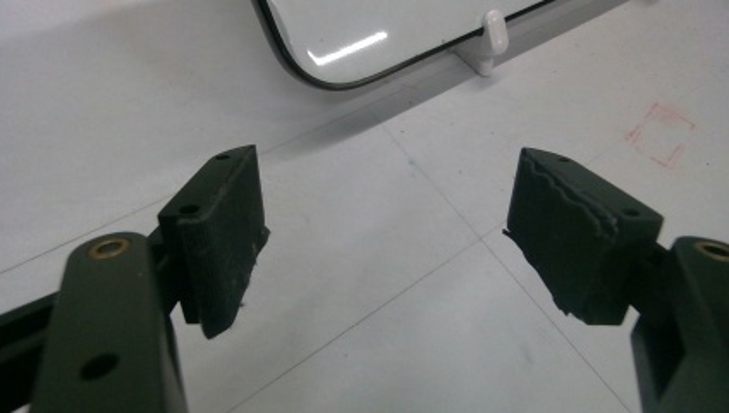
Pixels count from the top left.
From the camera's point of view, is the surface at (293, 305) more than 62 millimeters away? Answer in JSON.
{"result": true}
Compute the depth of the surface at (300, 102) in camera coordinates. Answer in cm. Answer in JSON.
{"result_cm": 19.6}
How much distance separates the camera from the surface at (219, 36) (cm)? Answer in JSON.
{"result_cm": 21.7}
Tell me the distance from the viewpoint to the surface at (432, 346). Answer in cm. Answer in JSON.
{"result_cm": 14.1}
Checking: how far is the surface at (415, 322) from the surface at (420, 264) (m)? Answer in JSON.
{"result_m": 0.025}
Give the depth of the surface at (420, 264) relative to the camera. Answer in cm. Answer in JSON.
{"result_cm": 15.7}
